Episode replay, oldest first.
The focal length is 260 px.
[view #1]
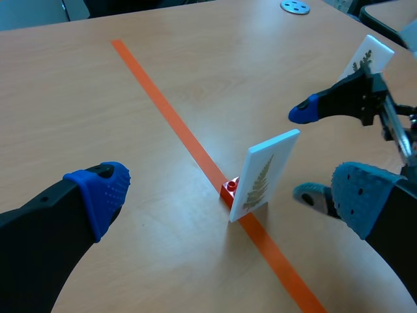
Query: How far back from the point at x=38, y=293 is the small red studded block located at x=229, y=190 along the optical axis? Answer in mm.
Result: around 217 mm
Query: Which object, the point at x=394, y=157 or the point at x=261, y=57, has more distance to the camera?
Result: the point at x=261, y=57
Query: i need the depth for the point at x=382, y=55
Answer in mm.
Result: around 385 mm
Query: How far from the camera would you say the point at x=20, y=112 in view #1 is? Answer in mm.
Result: around 331 mm
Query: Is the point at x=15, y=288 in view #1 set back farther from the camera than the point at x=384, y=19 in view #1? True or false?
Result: false
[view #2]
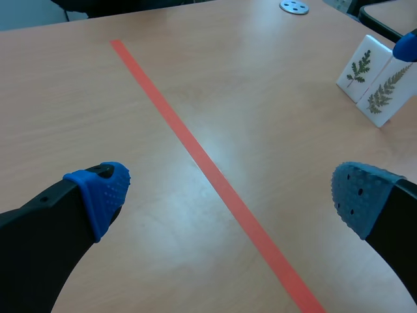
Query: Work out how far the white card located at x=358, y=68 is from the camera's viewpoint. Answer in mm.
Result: around 425 mm
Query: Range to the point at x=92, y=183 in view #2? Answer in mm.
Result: around 88 mm
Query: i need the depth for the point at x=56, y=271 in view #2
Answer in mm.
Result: around 76 mm
